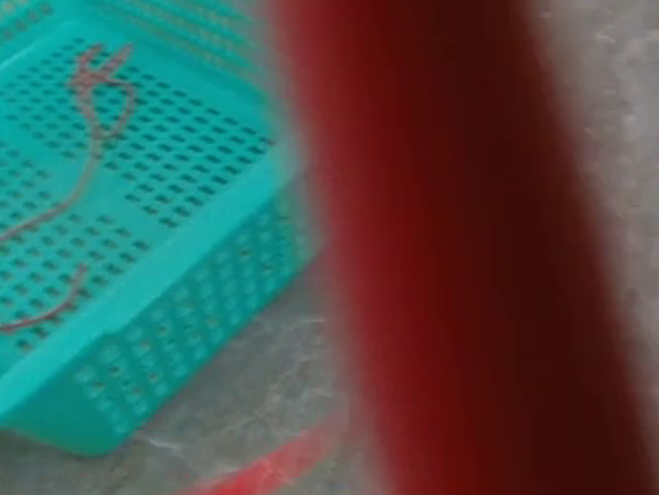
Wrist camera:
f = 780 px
(1) is the point at column 212, row 298 nearer to camera compared to the point at column 624, row 168
Reply YES or NO.
Solution: YES
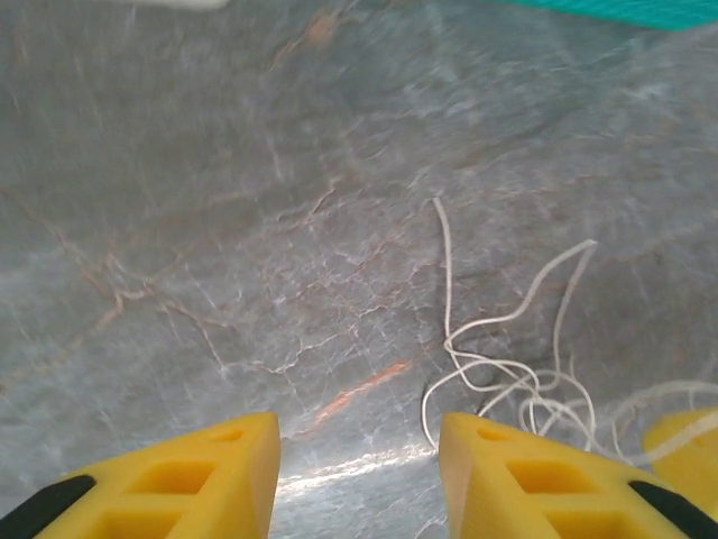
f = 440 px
(2) is the point at column 552, row 131 nearer to camera compared to the point at column 693, row 420
Reply YES or NO.
Solution: NO
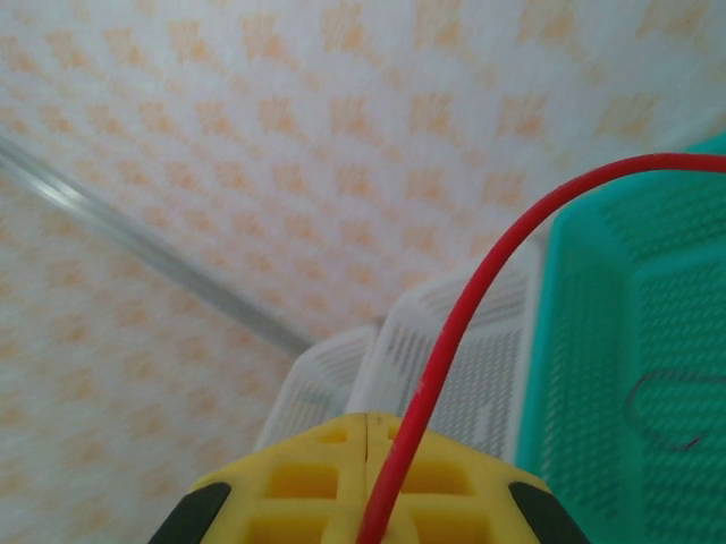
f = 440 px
(3) is the point at column 222, row 400 nearer to camera compared to the point at column 605, row 105
Reply YES or NO.
Solution: NO
